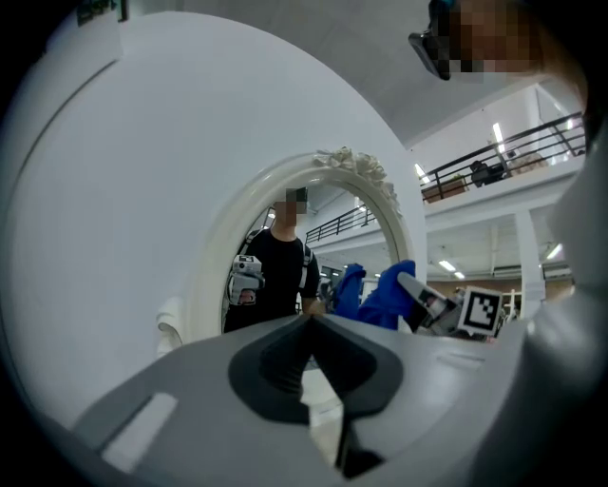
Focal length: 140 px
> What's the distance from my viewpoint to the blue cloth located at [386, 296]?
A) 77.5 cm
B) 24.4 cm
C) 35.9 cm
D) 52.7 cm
B) 24.4 cm
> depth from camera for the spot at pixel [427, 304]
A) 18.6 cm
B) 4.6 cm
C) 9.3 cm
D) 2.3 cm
A) 18.6 cm
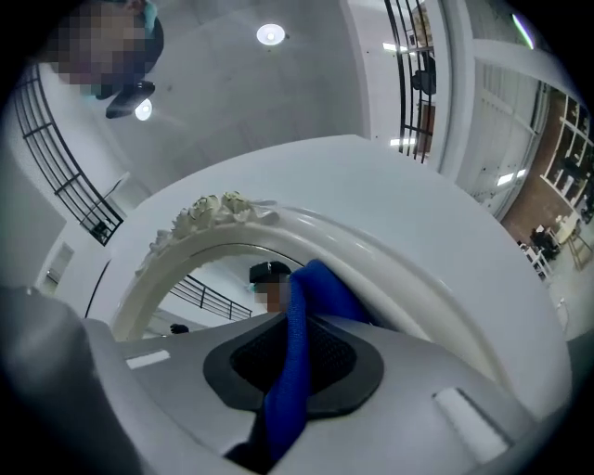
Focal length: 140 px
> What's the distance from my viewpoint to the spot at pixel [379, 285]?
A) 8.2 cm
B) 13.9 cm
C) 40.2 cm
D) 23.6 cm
A) 8.2 cm
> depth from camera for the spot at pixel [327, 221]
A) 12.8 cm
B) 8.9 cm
A) 12.8 cm
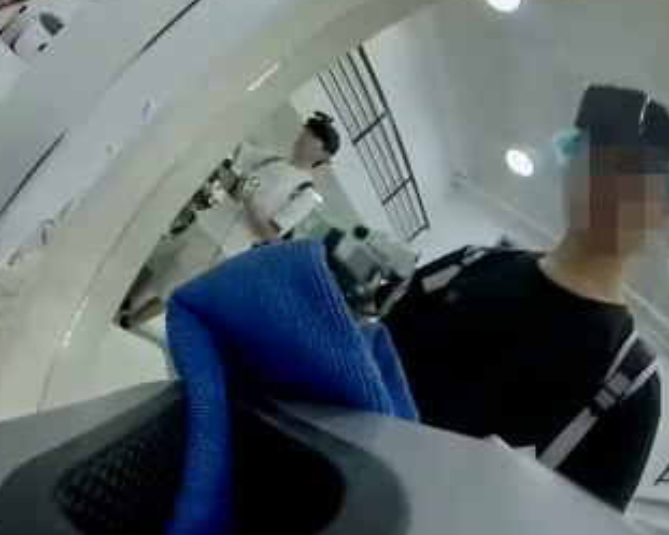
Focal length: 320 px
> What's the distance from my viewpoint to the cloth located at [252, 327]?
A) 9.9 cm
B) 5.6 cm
A) 9.9 cm
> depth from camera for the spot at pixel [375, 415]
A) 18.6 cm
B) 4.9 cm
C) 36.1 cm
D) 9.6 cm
D) 9.6 cm
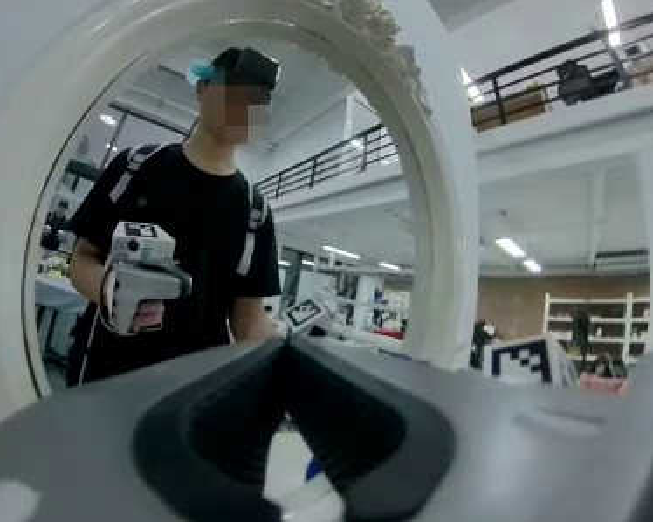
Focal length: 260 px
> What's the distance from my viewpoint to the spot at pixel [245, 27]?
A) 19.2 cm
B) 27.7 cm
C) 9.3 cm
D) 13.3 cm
A) 19.2 cm
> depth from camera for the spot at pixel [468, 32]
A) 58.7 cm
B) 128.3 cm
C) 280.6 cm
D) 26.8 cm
C) 280.6 cm
